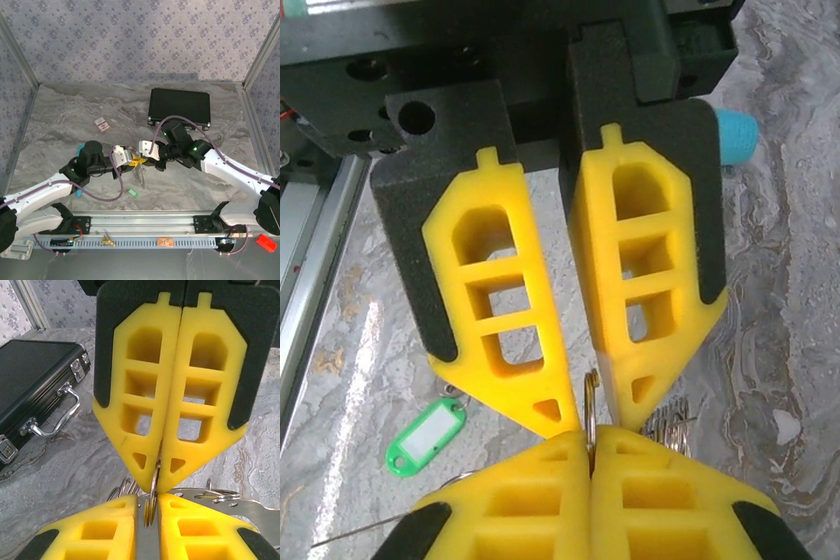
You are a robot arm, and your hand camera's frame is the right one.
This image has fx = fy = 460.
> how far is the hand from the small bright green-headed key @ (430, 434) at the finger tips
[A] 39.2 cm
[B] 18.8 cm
B
